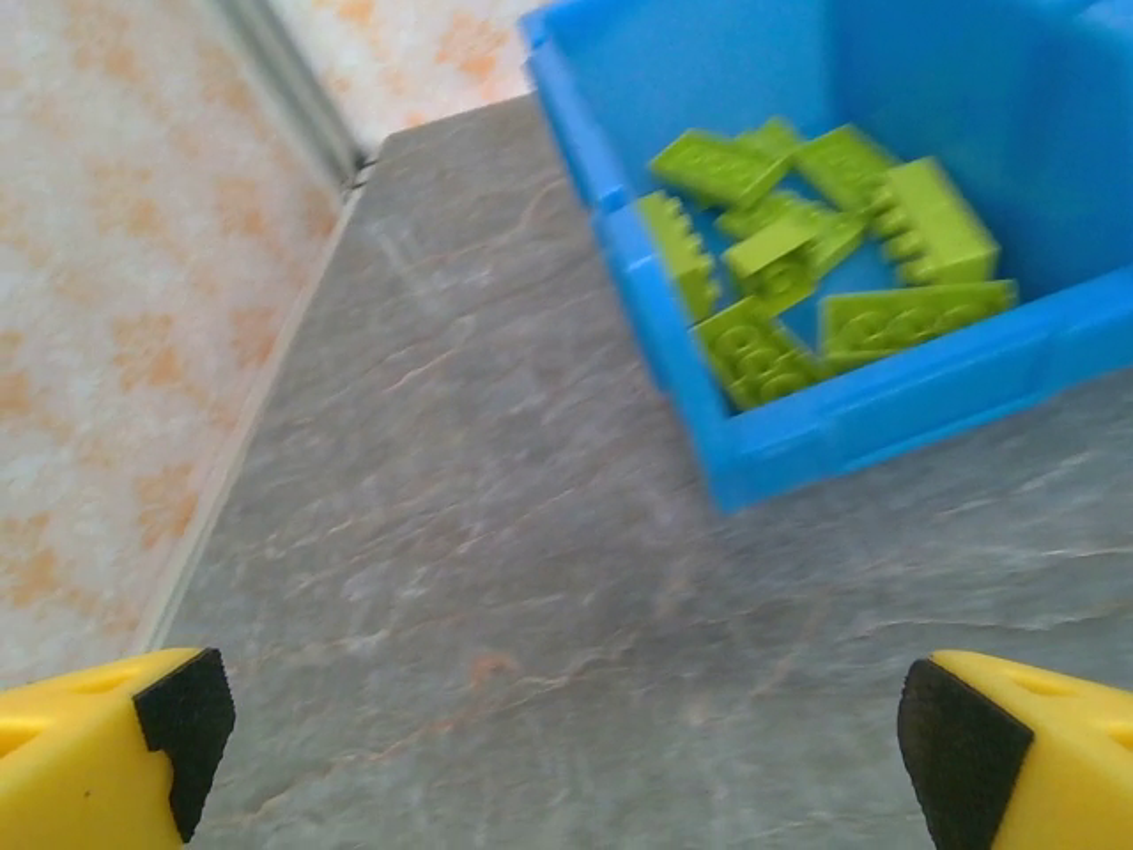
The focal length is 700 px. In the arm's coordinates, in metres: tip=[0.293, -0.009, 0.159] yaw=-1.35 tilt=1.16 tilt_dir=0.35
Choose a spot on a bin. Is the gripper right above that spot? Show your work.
Bin: pixel (832, 427)
Going straight down, the gripper lands: below the image
Gap right in the image ≈ 0.057 m
Gap up in the image ≈ 0.104 m
Image right, in the arm's axes = (cos(yaw), sin(yaw)) = (cos(-1.35), sin(-1.35)) = (0.219, -0.976)
Image up, in the arm's axes = (-sin(yaw), cos(yaw)) = (0.976, 0.219)
Move = gap right × image right + gap up × image up = 0.057 × (0.219, -0.976) + 0.104 × (0.976, 0.219) = (0.114, -0.033) m
New position = tip + move = (0.293, -0.009) + (0.114, -0.033) = (0.407, -0.042) m
Distance to move = √(0.114² + (-0.033)²) = 0.119 m
Lined up (within 0.02 m)? 0.119 ≥ 0.02, so no
